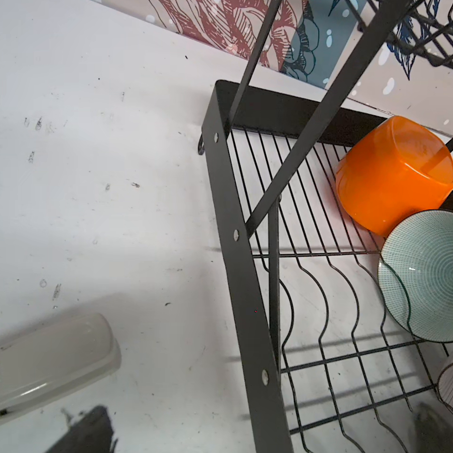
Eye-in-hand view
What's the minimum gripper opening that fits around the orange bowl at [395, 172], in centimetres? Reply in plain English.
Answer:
Side to side, the width of the orange bowl at [395, 172] is about 11.9 centimetres.
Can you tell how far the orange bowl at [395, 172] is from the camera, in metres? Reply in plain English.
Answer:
Along the camera's viewing axis, the orange bowl at [395, 172] is 0.311 metres out.
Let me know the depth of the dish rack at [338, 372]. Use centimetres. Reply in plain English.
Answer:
The camera is separated from the dish rack at [338, 372] by 27.8 centimetres.
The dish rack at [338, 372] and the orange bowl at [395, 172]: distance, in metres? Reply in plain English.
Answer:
The distance separating the dish rack at [338, 372] and the orange bowl at [395, 172] is roughly 0.183 metres.
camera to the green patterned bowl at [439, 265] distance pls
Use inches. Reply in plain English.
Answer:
The z-distance from the camera to the green patterned bowl at [439, 265] is 12.2 inches.
